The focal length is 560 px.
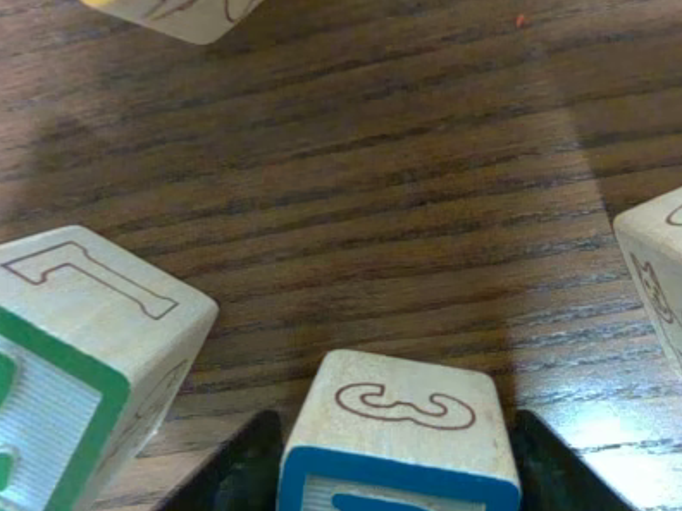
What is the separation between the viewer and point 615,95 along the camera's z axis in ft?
0.272

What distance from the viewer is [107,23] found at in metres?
0.092

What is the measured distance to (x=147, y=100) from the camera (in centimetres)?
9.4

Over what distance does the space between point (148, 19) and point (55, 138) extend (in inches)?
1.48

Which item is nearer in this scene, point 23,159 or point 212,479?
point 212,479

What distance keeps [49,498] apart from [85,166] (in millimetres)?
52

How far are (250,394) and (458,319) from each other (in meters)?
0.040

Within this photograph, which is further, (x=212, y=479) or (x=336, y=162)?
(x=336, y=162)

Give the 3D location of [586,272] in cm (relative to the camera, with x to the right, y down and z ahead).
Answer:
(4.1, 0.3, 8.9)

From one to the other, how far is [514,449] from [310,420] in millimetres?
34

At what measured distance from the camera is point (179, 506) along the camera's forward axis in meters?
0.065

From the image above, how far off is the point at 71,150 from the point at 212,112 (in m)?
0.026

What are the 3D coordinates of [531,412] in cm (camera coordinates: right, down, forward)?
(3.3, 2.7, 9.6)

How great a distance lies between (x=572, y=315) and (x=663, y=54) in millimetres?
44

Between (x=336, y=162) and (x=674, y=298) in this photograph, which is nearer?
(x=674, y=298)

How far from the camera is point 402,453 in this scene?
0.233 feet

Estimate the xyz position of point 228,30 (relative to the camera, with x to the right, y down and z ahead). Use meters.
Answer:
(-0.017, -0.035, 0.088)

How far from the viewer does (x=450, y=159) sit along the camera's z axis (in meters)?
0.089

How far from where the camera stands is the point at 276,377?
0.333ft

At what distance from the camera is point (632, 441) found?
0.311 feet

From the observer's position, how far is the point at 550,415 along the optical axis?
0.314 ft
